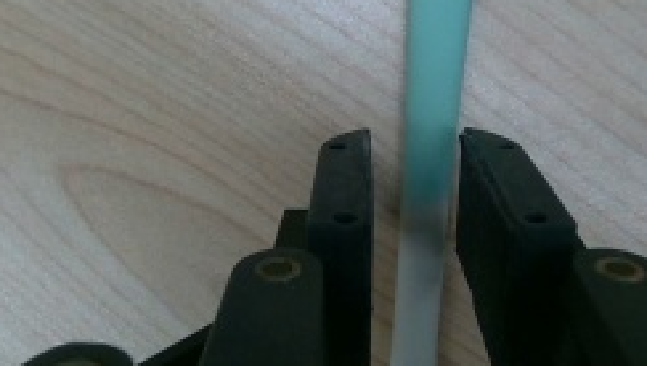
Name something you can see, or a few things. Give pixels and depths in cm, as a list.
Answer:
- spoon (438, 49): 9.6 cm

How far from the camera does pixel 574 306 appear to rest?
0.068m

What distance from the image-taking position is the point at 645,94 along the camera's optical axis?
11.3 centimetres

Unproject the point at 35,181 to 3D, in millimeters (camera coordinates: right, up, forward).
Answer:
(-59, 1, 124)

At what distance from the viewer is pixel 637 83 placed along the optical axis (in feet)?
0.371

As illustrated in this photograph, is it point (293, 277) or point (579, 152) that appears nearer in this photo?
point (293, 277)

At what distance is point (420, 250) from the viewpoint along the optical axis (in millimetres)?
100

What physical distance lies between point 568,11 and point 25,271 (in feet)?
0.409

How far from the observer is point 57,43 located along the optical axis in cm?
12.0

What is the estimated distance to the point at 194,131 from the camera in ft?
0.395

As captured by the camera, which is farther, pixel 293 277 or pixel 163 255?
pixel 163 255

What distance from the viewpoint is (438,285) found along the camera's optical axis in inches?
4.01

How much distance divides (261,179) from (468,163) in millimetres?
47

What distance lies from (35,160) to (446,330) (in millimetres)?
89

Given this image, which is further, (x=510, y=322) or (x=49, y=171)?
(x=49, y=171)

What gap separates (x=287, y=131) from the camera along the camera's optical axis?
119 mm

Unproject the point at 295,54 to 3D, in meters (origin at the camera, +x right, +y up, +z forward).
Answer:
(-0.005, 0.026, 0.117)
